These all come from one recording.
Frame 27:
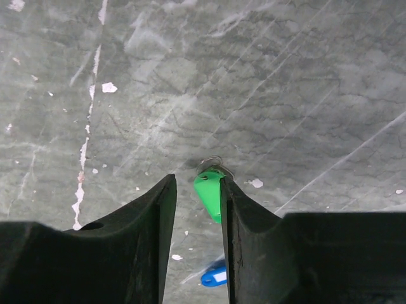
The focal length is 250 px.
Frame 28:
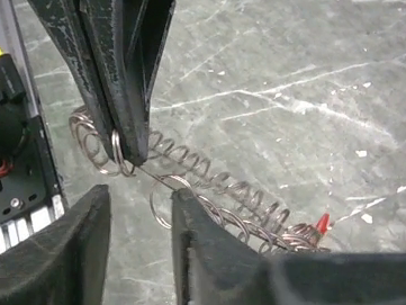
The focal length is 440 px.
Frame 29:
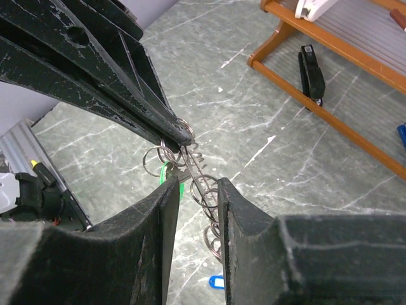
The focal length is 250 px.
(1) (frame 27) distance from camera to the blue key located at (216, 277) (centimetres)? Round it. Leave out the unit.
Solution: 20
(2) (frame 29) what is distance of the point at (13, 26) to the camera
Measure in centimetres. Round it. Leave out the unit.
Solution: 10
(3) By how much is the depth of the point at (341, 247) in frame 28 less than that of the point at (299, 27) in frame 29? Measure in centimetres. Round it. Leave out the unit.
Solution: 6
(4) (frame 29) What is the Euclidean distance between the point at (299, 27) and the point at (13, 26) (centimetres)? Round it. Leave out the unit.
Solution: 46
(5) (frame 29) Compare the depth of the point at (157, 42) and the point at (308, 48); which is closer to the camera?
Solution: point at (308, 48)
